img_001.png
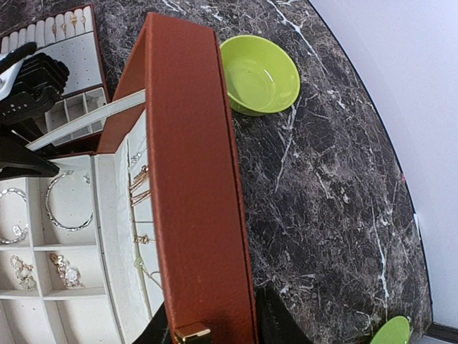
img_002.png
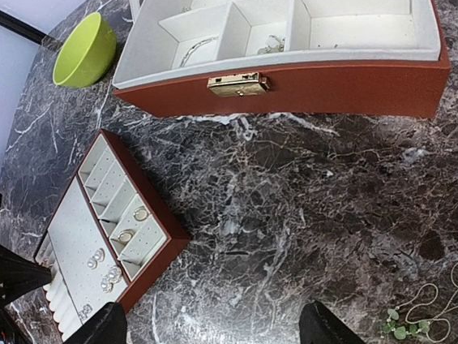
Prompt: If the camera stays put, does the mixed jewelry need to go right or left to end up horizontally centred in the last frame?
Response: left

